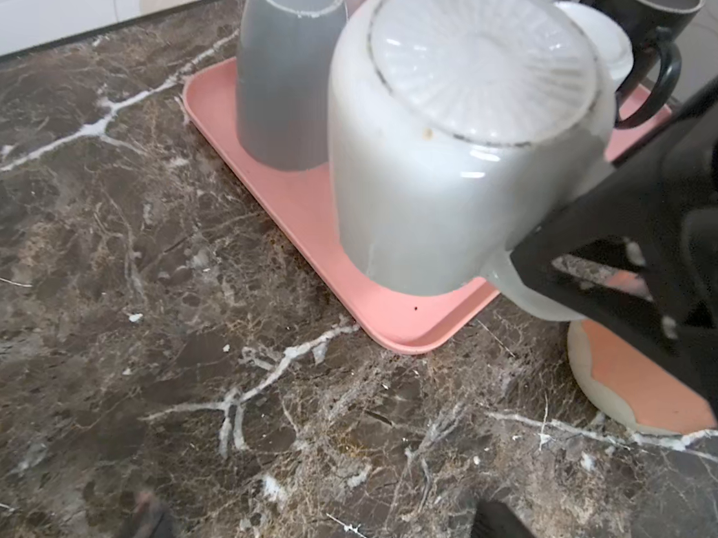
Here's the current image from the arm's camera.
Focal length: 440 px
The horizontal direction the mug at (x=447, y=161) must move in the image to reach the pink plastic tray at (x=307, y=208) is left.
Pushing the mug at (x=447, y=161) to the pink plastic tray at (x=307, y=208) moves it, in depth from the camera, farther
best vertical move in the frame to get closer to the mug at (x=447, y=161): up
